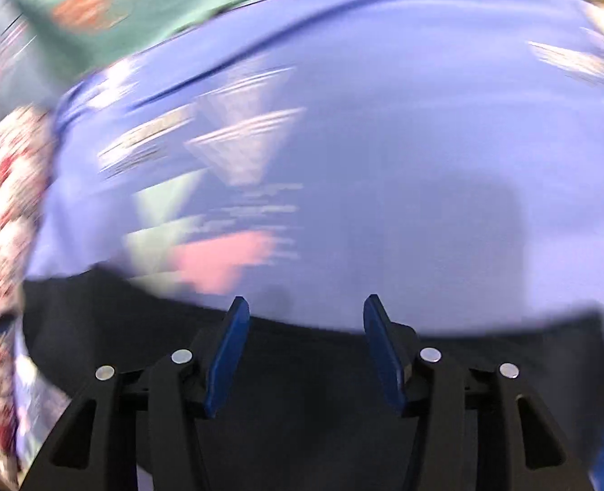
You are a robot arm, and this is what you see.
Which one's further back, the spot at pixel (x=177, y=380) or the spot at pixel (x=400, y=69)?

The spot at pixel (x=400, y=69).

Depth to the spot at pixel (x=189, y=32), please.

33.1 cm.

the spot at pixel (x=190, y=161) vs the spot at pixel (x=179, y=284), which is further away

The spot at pixel (x=190, y=161).

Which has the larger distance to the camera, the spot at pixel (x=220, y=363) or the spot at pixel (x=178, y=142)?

The spot at pixel (x=178, y=142).

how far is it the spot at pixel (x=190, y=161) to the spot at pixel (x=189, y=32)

29.3 cm.

